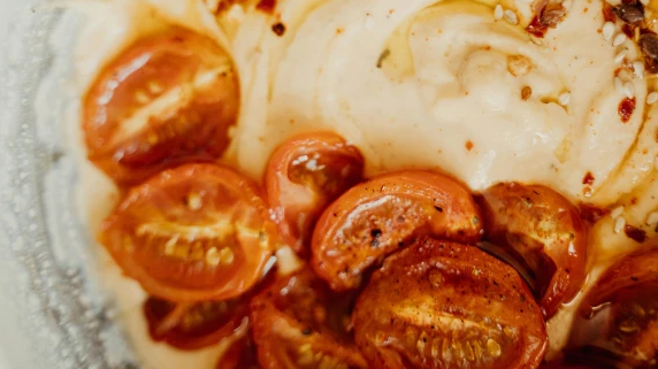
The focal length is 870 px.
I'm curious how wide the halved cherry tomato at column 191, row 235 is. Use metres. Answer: 0.02 metres
